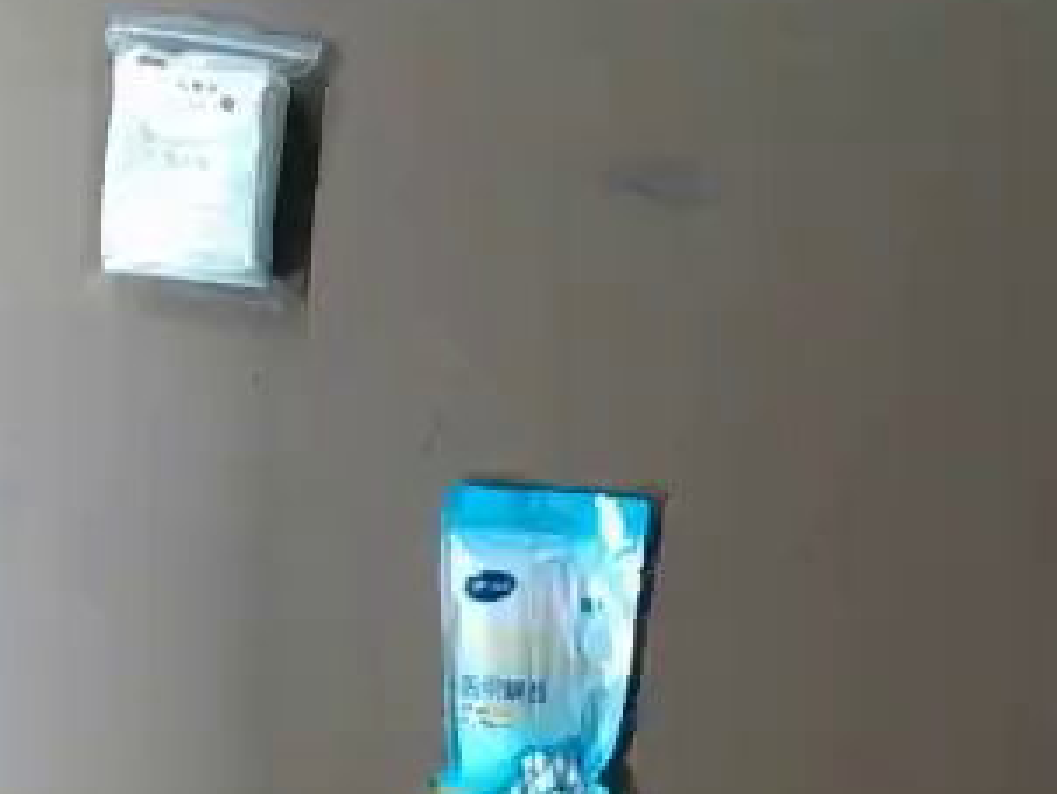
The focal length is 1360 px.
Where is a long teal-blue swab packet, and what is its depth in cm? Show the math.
Position in the image: (547, 578)
Edges: (445, 669), (634, 684)
Size in the image = √((634 - 445)² + (684 - 669)²) = 190 px
Real size ≈ 8.7 cm
Depth = focal length × real size / size in the image = 1360 × 8.7 / 190 = 62.3 cm
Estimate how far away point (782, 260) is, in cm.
59.6
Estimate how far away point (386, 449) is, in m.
0.62
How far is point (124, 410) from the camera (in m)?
0.62
